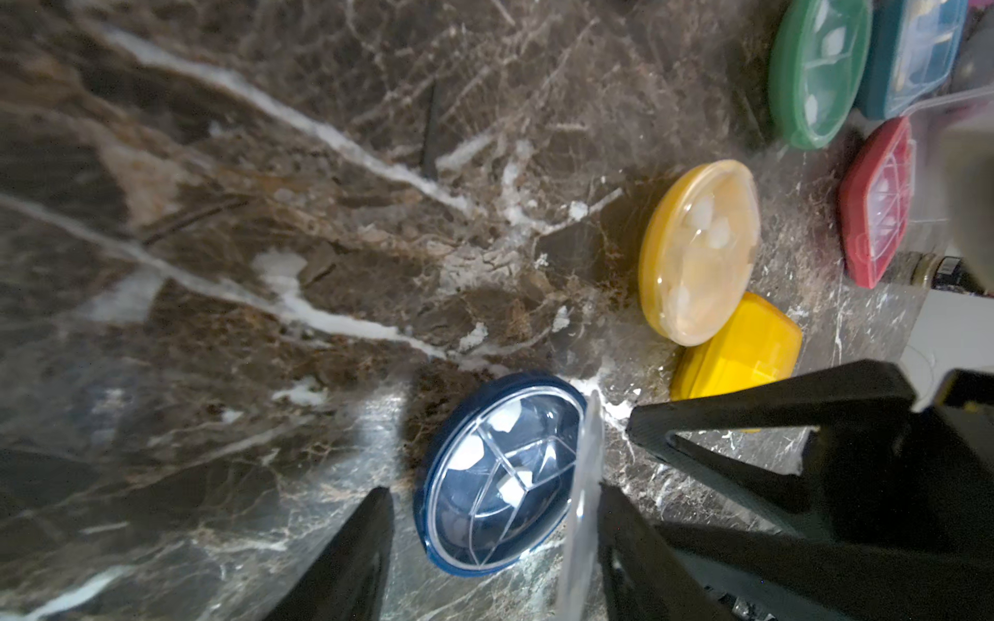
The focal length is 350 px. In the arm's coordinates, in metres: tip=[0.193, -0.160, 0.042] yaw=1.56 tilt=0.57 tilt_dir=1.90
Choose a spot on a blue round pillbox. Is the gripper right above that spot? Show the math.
Blue round pillbox: at (500, 473)
Spot straight below the gripper: (459, 462)
Gap right in the image ≈ 0.020 m
Gap up in the image ≈ -0.018 m
Image right, in the arm's axes = (cos(yaw), sin(yaw)) = (cos(1.56), sin(1.56)) = (0.011, 1.000)
Image up, in the arm's axes = (-sin(yaw), cos(yaw)) = (-1.000, 0.011)
Move = gap right × image right + gap up × image up = 0.020 × (0.011, 1.000) + (-0.018) × (-1.000, 0.011) = (0.018, 0.020) m
Goal = tip + move = (0.193, -0.160) + (0.018, 0.020) = (0.211, -0.140) m
Length of the move = √(0.018² + 0.020²) = 0.027 m
Lined up (within 0.02 m)? 0.027 ≥ 0.02, so no
